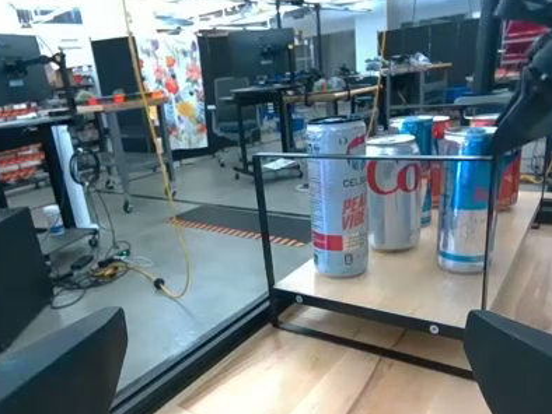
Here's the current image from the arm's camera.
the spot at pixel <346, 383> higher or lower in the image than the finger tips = lower
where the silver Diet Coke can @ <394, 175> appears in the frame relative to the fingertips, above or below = above
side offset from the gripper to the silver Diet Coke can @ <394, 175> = right: 13.6 centimeters
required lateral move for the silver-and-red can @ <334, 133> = right
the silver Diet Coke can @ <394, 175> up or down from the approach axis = down
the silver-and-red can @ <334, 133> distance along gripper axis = 34.5 centimeters
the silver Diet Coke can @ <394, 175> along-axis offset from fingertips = 38.6 centimeters
